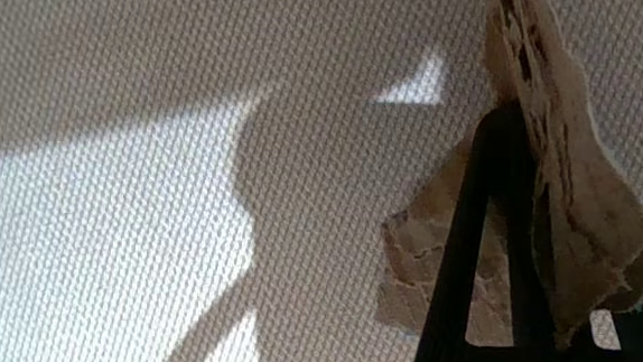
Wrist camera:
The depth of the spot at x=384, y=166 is 16cm.
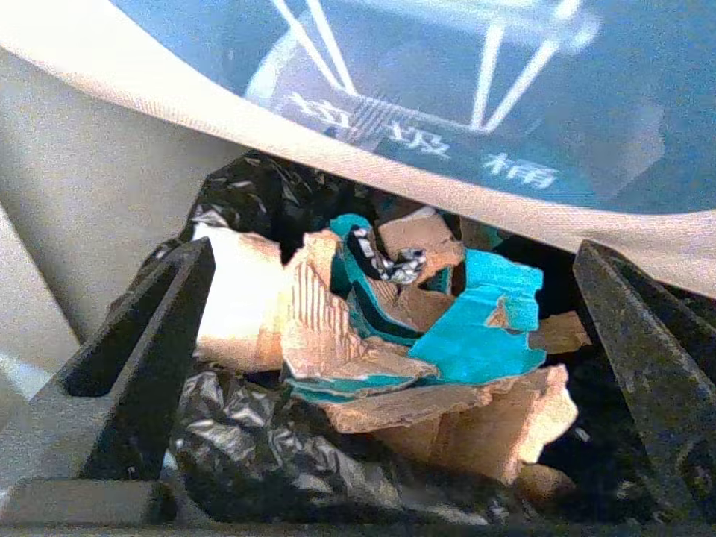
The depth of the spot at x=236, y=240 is 27cm.
